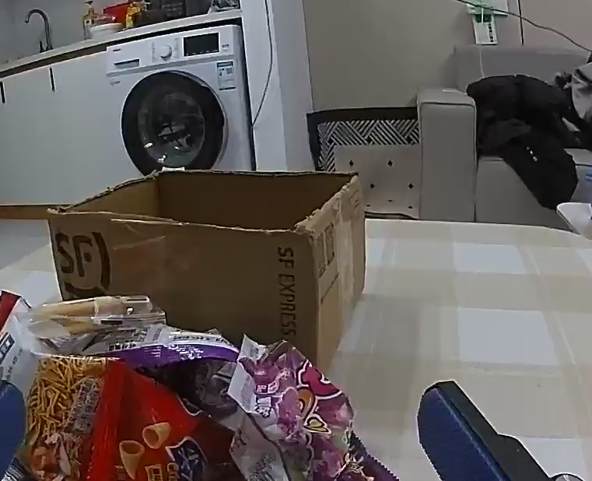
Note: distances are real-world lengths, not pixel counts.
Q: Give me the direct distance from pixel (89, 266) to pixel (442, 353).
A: 275 mm
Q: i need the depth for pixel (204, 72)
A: 1968 mm
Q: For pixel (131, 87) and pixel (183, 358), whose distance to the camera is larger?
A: pixel (131, 87)
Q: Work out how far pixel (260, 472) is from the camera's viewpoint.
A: 199 mm
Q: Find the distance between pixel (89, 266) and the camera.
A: 332 mm
